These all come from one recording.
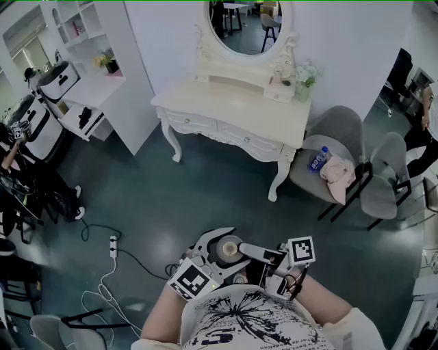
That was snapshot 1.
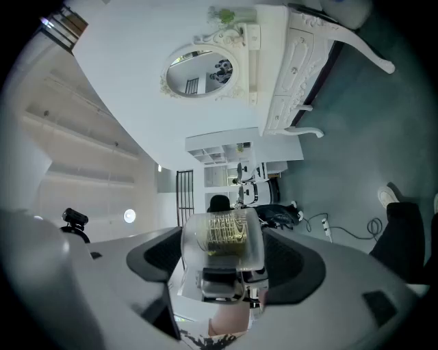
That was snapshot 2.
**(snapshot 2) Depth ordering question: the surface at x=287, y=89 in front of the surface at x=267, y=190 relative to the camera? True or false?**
true

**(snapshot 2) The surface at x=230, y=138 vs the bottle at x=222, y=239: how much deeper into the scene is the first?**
5.1ft

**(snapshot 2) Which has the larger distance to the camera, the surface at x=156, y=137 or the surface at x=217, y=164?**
the surface at x=217, y=164

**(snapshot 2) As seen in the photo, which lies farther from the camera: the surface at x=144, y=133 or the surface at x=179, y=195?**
the surface at x=179, y=195

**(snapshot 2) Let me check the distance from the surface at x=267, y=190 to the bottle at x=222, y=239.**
9.7ft

